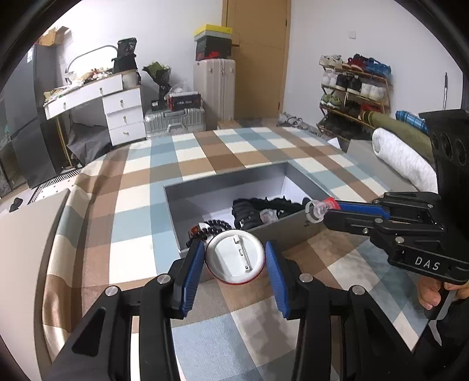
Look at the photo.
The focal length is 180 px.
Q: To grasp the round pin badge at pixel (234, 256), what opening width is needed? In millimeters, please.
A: 41 millimeters
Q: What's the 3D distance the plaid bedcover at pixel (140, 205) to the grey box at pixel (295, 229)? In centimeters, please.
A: 22.9 centimeters
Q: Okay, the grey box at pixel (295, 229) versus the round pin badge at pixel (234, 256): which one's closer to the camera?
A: the round pin badge
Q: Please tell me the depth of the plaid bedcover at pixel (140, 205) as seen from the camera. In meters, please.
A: 0.260 meters
